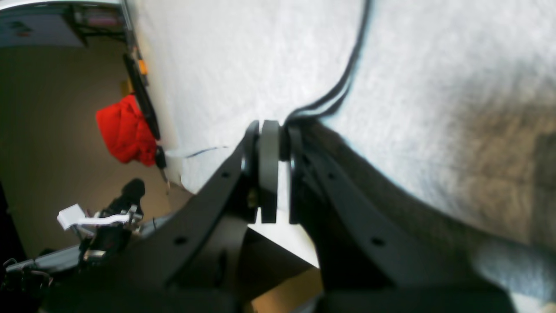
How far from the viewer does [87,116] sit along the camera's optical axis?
9.046ft

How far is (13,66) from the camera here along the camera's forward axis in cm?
249.1

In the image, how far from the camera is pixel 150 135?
72.32 inches

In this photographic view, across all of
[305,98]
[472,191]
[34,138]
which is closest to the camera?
[472,191]

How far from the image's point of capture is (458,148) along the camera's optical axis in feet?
0.237

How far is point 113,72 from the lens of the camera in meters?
2.877

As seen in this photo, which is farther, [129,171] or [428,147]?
[129,171]

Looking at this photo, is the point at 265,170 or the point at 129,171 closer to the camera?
the point at 265,170

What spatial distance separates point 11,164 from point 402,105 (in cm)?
376.1

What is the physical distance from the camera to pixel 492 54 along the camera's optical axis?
6.1 cm

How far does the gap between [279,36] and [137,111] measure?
194.3cm

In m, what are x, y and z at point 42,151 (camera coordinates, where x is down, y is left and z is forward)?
(-0.059, 2.608, 2.588)

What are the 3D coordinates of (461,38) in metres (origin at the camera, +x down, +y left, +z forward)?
(-0.033, -0.051, 0.065)

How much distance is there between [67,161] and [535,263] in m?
3.590

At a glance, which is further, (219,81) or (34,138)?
(34,138)

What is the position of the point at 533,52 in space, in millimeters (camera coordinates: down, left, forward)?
(-24, -60, 54)

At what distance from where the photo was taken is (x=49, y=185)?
2.609m

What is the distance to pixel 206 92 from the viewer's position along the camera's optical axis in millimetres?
272

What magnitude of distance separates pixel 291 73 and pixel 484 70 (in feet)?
0.268

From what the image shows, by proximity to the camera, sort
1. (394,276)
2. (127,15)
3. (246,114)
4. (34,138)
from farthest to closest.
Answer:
(34,138), (127,15), (246,114), (394,276)

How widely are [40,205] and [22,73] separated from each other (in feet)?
4.733

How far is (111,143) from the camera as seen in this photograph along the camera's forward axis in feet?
6.063
